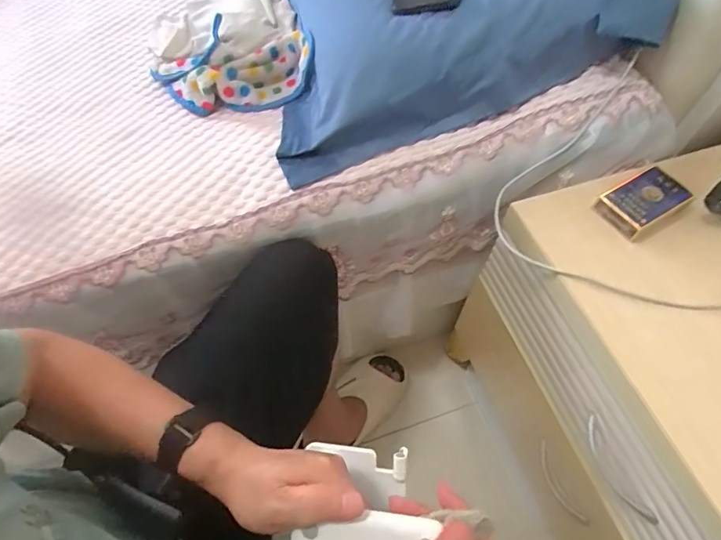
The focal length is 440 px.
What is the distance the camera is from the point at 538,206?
50.9cm

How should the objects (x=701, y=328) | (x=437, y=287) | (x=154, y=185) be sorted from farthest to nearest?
1. (x=437, y=287)
2. (x=154, y=185)
3. (x=701, y=328)

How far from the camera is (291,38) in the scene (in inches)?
22.45

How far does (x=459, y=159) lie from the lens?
1.728 feet

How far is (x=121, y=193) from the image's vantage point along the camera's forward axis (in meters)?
0.500

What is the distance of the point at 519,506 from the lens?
0.789 meters

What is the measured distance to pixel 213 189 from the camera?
50.7cm

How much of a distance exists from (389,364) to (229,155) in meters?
0.515

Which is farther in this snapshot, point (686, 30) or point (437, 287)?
point (437, 287)

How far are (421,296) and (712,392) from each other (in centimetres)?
34.1

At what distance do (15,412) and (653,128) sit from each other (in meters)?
0.686

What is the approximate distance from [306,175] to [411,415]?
553mm

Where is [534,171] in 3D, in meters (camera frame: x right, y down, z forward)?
(0.206, -0.118, 0.533)

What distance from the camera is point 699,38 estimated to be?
49.0 centimetres

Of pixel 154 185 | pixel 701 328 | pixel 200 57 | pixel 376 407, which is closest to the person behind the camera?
pixel 701 328

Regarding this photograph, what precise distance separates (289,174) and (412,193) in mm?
148

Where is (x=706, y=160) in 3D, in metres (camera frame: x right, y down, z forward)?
(0.405, -0.130, 0.538)

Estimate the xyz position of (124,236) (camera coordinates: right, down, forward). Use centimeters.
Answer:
(-26.4, -3.8, 47.9)

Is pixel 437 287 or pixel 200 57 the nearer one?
pixel 200 57

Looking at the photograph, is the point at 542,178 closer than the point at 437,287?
Yes

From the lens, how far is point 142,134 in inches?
22.10

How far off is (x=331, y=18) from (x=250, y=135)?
7.29 inches

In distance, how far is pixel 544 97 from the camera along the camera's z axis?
0.527 m
